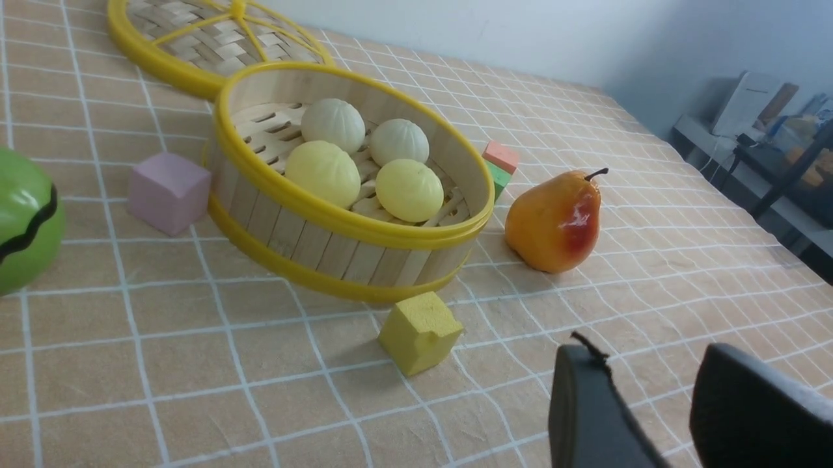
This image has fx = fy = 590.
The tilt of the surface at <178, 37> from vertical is 76°.
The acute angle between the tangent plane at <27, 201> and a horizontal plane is 43°.
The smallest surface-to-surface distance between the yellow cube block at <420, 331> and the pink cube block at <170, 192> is 5.5 inches.
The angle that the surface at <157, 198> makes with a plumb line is 1°.
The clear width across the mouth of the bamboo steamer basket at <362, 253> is 8.4 inches.
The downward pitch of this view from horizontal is 33°.
